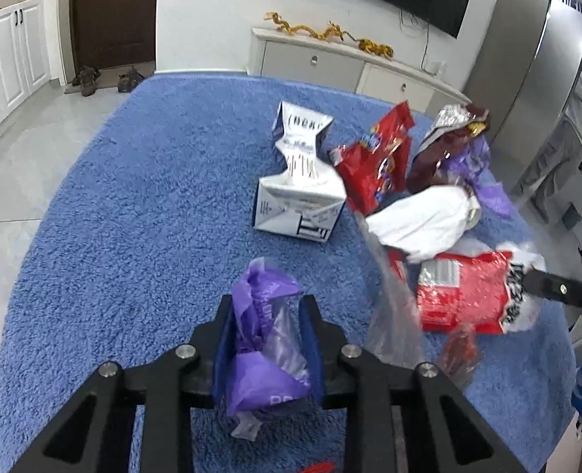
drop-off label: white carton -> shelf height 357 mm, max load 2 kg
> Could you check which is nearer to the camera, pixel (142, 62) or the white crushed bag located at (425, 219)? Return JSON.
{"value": "white crushed bag located at (425, 219)"}
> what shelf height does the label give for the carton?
357 mm
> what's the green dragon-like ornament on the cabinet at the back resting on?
it's gold, on the cabinet top
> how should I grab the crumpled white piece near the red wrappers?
Pinch a raised fold gently and lift straight up so it doesn't drag the wrappers next to it.
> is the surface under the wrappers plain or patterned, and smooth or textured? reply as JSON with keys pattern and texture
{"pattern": "plain", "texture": "textured"}
